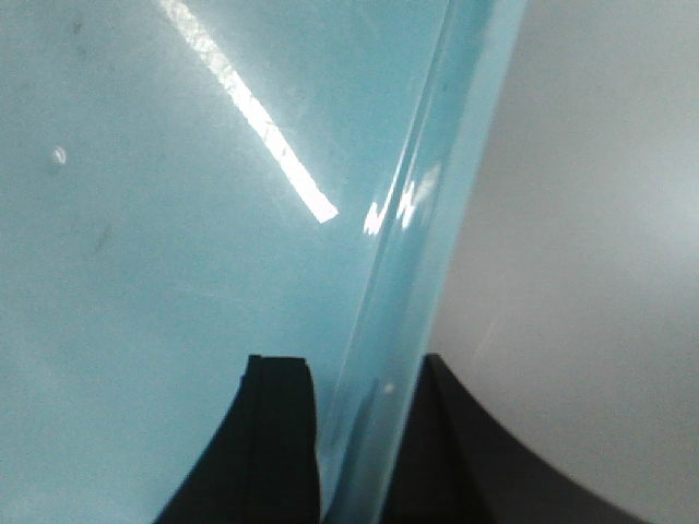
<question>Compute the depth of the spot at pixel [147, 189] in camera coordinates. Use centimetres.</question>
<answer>16.3 cm.</answer>
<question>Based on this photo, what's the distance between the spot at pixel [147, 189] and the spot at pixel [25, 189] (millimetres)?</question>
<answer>34 mm.</answer>
